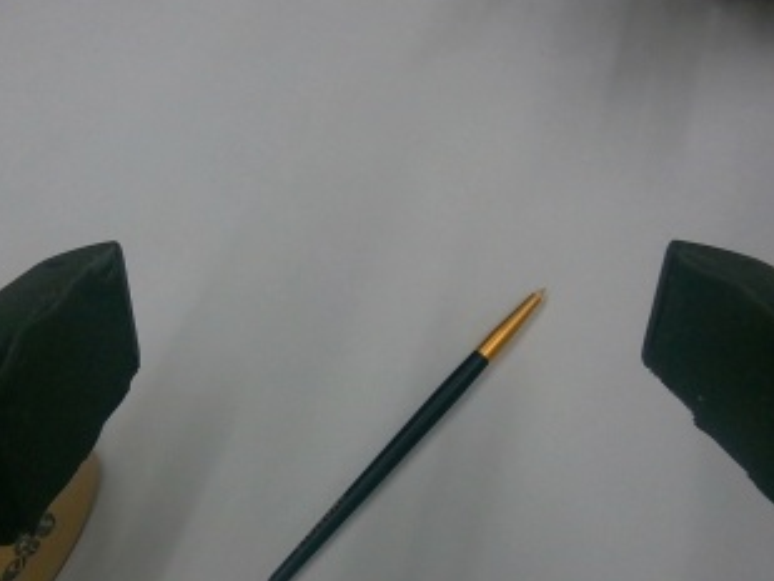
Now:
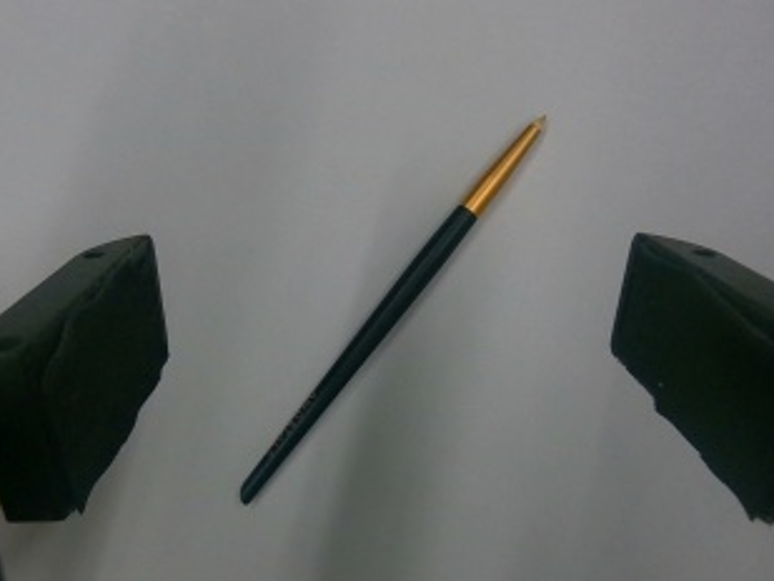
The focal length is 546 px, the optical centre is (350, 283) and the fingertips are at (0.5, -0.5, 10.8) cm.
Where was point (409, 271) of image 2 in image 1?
[432, 398]
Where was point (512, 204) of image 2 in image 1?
[519, 355]
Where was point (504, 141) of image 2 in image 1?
[511, 305]
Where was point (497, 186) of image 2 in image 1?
[505, 338]
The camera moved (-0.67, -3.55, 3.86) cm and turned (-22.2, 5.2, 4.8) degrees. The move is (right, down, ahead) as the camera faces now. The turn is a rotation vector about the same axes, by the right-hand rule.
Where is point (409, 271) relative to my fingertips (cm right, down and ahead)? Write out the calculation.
Match in image 1: (432, 398)
Lens distortion: small
Without the rotation = (432, 398) rotated by (22.2, -5.2, -4.8) degrees = (381, 179)
Parallax in y = 179 - 271 = -92 px
Pixels from centre = 179 - 283 = -104 px
Depth = (focal length * move down - pixels from centre * move ahead) / parallax = (546 * (-3.55) - (-104) * 3.86) / (-92) = (-1938.3 - (-401.44)) / (-92) = -1536.86 / (-92) = 16.7 cm
Right of the camera = (x - centre x) * depth / focal length = (409 - 350) * 16.7 / 546 = 1.8 cm
Down from the camera = (y - centre y) * depth / focal length = (271 - 283) * 16.7 / 546 = -0.4 cm
Offset = (right, down, depth) - fingertips = (1.8, -0.4, 16.7) - (0.5, -0.5, 10.8) = (1.3, 0.1, 5.9) cm
Would closing now pinch that exact spot? no
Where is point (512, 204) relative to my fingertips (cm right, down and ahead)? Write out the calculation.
Match in image 1: (519, 355)
Lens distortion: small
Without the rotation = (519, 355) rotated by (22.2, -5.2, -4.8) degrees = (466, 128)
Parallax in y = 128 - 204 = -76 px
Pixels from centre = 128 - 283 = -155 px
Depth = (focal length * move down - pixels from centre * move ahead) / parallax = (546 * (-3.55) - (-155) * 3.86) / (-76) = (-1938.3 - (-598.3)) / (-76) = -1340 / (-76) = 17.6 cm
Right of the camera = (x - centre x) * depth / focal length = (512 - 350) * 17.6 / 546 = 5.2 cm
Down from the camera = (y - centre y) * depth / focal length = (204 - 283) * 17.6 / 546 = -2.5 cm
Offset = (right, down, depth) - fingertips = (5.2, -2.5, 17.6) - (0.5, -0.5, 10.8) = (4.7, -2.0, 6.8) cm
Would closing now pinch that exact spot? no
